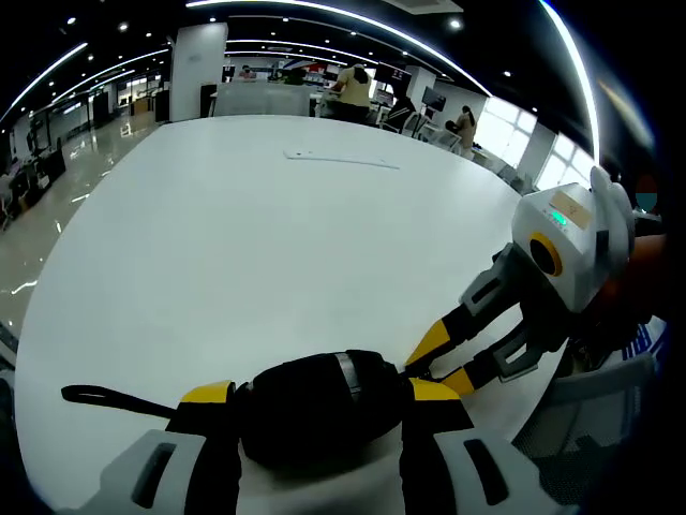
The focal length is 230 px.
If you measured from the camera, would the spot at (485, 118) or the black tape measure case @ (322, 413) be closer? black tape measure case @ (322, 413)
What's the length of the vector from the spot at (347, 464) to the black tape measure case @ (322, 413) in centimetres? 9.4
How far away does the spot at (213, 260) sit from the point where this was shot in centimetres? 21.3
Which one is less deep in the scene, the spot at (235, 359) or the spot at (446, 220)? spot at (235, 359)
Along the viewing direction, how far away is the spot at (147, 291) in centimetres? 17.1
